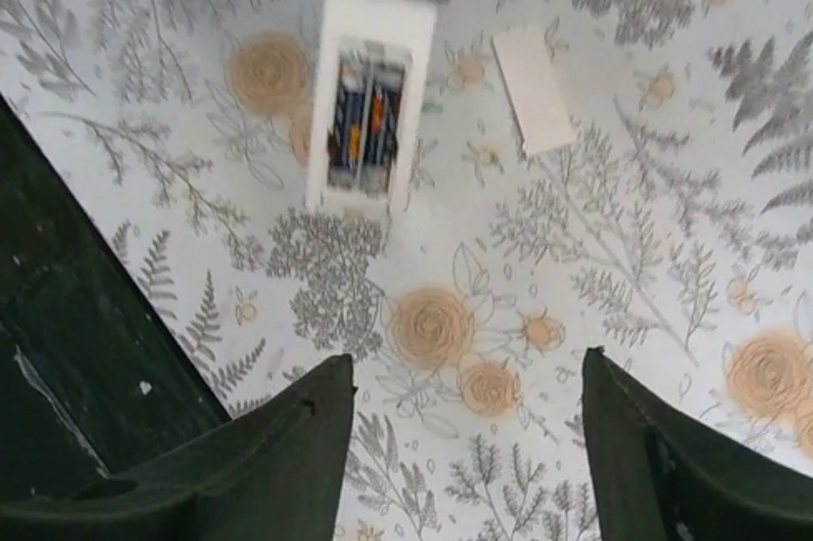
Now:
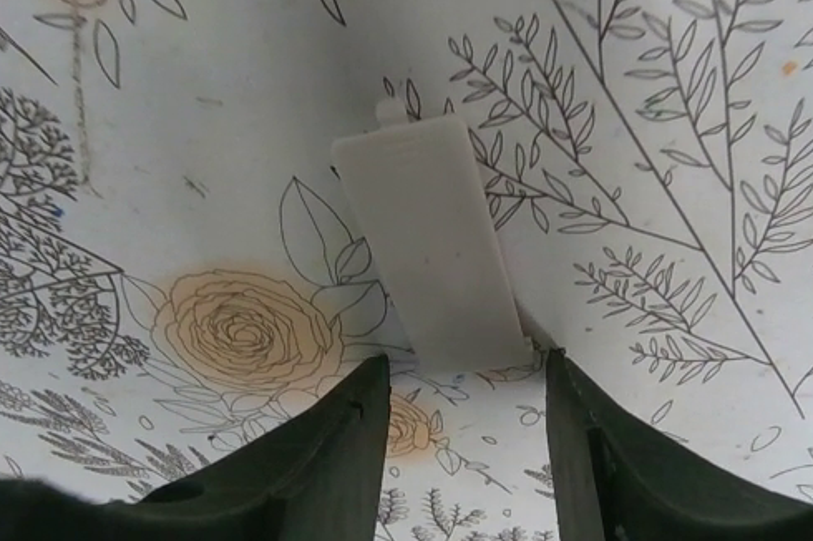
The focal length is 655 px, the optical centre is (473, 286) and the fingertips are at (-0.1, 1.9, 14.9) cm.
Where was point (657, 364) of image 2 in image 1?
[617, 333]
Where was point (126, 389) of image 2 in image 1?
[364, 369]
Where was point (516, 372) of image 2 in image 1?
[553, 342]
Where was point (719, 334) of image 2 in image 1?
[639, 312]
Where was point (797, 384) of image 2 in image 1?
[686, 341]
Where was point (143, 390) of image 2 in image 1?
[371, 370]
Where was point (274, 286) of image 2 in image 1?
[447, 297]
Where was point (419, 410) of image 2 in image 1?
[508, 373]
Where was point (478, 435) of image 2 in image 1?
[538, 392]
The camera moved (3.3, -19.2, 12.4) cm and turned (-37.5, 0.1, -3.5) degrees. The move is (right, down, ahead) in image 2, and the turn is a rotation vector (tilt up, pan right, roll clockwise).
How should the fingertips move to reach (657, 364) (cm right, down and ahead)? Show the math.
Same point in image 1: (617, 333)
Lens distortion: small
With the camera's turn undone = (617, 333) rotated by (37.5, -0.1, 3.5) degrees = (654, -134)
Parallax in y = -134 - 364 = -498 px
Pixels from centre = -134 - 286 = -420 px
Depth = (focal length × move down - pixels from centre × move ahead) / parallax = (655 × (-19.2) - (-420) × 12.4) / (-498) = (-12576 - (-5208)) / (-498) = -7368 / (-498) = 14.8 cm
Right of the camera = (x - centre x) × depth / focal length = (657 - 473) × 14.8 / 655 = 4.2 cm
Down from the camera = (y - centre y) × depth / focal length = (364 - 286) × 14.8 / 655 = 1.8 cm
From the fingertips = (right, down, depth) - fingertips = (4.2, 1.8, 14.8) - (-0.1, 1.9, 14.9) = (4.3, -0.1, -0.1) cm
Would closing now pinch that exact spot? maybe
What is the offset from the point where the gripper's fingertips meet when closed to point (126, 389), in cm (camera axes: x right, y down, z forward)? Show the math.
Same point in image 1: (364, 369)
Lens distortion: small
With the camera's turn undone = (364, 369) rotated by (37.5, -0.1, 3.5) degrees = (355, -105)
Parallax in y = -105 - 389 = -494 px
Pixels from centre = -105 - 286 = -391 px
Depth = (focal length × move down - pixels from centre × move ahead) / parallax = (655 × (-19.2) - (-391) × 12.4) / (-494) = (-12576 - (-4848.4)) / (-494) = -7727.6 / (-494) = 15.6 cm
Right of the camera = (x - centre x) × depth / focal length = (126 - 473) × 15.6 / 655 = -8.3 cm
Down from the camera = (y - centre y) × depth / focal length = (389 - 286) × 15.6 / 655 = 2.5 cm
From the fingertips = (right, down, depth) - fingertips = (-8.3, 2.5, 15.6) - (-0.1, 1.9, 14.9) = (-8.2, 0.6, 0.7) cm
Would closing now pinch that exact spot? no
